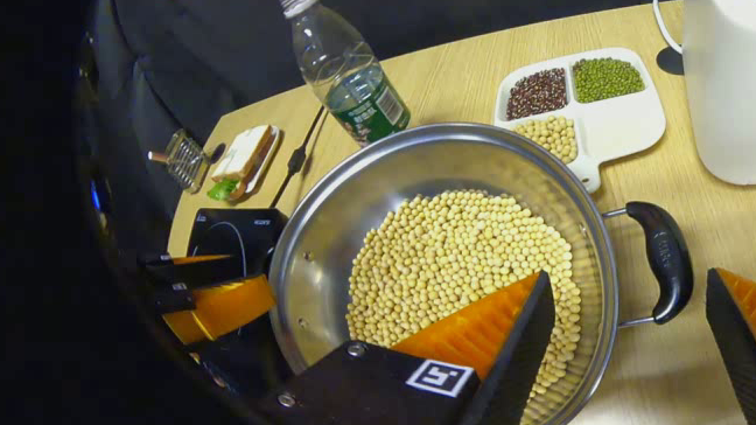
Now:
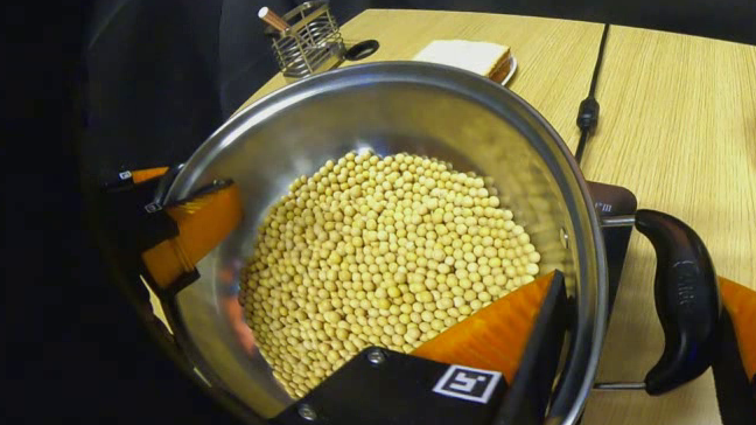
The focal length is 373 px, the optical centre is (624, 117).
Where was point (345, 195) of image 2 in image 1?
[412, 235]
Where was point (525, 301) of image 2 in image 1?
on the gripper
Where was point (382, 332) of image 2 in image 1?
hidden
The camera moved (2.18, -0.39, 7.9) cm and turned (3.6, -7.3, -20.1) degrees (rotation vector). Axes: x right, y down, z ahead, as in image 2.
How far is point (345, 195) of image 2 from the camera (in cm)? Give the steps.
Same point in image 1: (412, 235)
Lens distortion: too large to triangulate
Depth ≈ 20.2 cm
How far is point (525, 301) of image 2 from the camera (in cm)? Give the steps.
Same point in image 1: it moves with the camera, so can't triangulate
Depth ≈ 11.8 cm
